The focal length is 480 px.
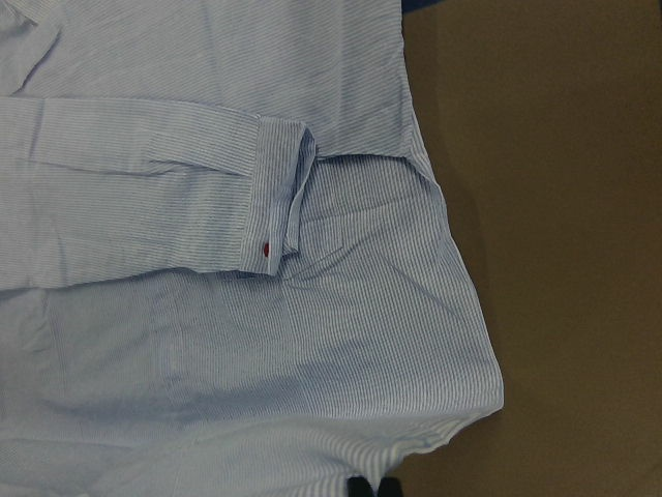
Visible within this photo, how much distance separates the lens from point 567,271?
29.9 cm

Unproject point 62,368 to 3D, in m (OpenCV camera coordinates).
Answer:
(-0.271, 0.122, 0.480)

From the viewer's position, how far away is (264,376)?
0.390m

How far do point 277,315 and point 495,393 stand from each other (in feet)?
0.556

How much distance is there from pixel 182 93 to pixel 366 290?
21.7 centimetres

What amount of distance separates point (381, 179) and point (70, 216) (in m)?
0.305

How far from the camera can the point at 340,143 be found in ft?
1.115

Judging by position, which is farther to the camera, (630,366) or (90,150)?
(90,150)

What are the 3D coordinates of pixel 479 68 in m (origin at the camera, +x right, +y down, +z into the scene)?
(0.094, -0.114, 0.305)

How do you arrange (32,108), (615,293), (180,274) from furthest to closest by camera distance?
(32,108) → (180,274) → (615,293)

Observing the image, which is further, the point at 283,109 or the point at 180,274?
the point at 180,274

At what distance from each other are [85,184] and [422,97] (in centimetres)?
31.5

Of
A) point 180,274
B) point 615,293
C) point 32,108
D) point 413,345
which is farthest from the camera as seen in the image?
point 32,108

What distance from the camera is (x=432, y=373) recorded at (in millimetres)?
337

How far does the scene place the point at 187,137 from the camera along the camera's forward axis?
38.9 centimetres

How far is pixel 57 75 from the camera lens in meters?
0.439

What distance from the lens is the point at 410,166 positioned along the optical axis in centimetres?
32.5

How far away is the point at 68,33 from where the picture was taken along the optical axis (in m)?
0.428

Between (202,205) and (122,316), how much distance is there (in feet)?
0.459

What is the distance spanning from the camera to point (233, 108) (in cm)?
36.8

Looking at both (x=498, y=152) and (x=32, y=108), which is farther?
(x=32, y=108)

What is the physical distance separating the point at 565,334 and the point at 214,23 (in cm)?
33.7

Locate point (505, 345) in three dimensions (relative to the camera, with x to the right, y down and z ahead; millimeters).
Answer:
(115, 65, 317)
